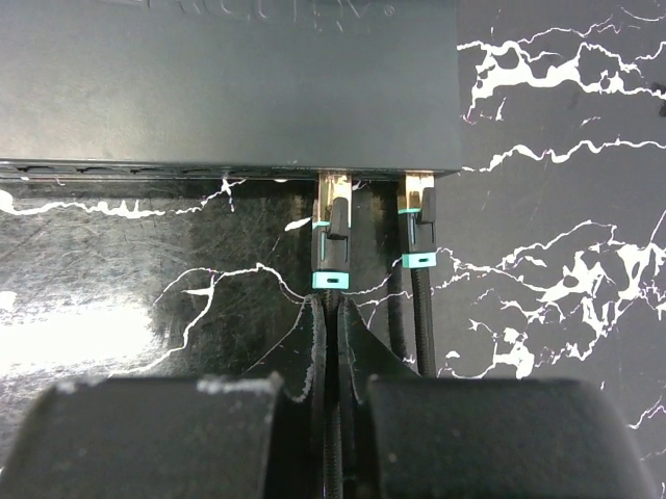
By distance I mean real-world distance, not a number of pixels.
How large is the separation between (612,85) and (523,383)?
0.226m

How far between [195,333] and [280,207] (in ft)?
0.177

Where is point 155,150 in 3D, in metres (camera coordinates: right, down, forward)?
(-0.052, -0.030, 0.116)

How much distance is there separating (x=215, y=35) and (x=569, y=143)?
164 mm

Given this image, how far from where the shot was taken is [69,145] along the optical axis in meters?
0.111

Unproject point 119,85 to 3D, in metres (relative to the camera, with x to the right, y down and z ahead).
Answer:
(-0.061, -0.047, 0.113)

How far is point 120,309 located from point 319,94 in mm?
96

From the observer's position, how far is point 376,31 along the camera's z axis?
0.133 metres

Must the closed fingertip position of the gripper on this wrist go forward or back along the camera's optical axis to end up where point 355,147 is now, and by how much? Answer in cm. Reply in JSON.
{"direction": "back", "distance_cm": 1.8}

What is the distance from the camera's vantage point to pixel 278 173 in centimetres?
13.5

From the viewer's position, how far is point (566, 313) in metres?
0.191

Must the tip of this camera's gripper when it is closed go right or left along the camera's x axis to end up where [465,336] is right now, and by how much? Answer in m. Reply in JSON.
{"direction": "right", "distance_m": 0.057}

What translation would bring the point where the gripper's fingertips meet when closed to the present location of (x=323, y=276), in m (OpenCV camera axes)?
(-0.003, -0.012, -0.016)

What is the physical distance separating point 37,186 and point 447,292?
0.501 feet

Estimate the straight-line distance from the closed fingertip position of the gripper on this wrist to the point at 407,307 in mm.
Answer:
34

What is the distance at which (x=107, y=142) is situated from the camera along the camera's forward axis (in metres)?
0.113

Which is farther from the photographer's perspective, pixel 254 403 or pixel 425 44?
pixel 425 44

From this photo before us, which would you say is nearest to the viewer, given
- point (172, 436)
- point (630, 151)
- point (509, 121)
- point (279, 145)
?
point (172, 436)

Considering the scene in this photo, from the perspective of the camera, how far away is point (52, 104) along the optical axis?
0.359 ft

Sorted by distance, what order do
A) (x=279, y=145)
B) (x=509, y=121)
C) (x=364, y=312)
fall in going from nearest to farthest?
(x=279, y=145) → (x=364, y=312) → (x=509, y=121)

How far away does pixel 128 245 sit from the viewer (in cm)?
13.5

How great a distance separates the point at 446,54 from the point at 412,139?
0.033 meters

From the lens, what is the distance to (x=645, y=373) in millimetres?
206

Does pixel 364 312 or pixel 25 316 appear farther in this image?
pixel 364 312

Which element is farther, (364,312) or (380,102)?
(364,312)

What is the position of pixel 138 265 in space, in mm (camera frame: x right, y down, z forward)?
(-67, 4, 136)

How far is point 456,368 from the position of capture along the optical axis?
173mm
